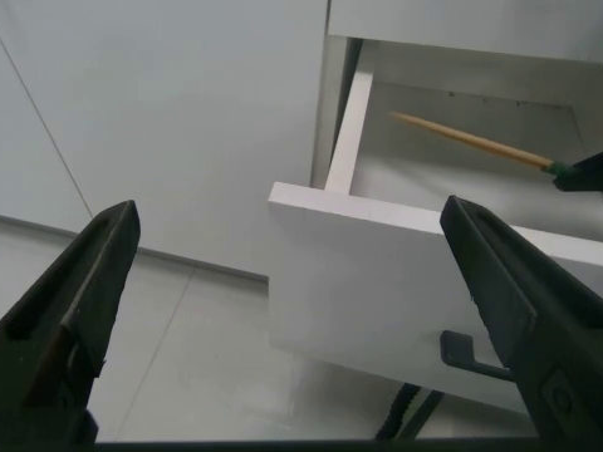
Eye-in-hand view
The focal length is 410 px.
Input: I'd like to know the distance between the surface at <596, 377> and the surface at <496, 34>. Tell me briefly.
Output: roughly 32 cm
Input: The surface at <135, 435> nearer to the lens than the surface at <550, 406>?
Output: No
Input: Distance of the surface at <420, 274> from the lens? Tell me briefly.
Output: The camera is 25 cm from the surface at <420, 274>.
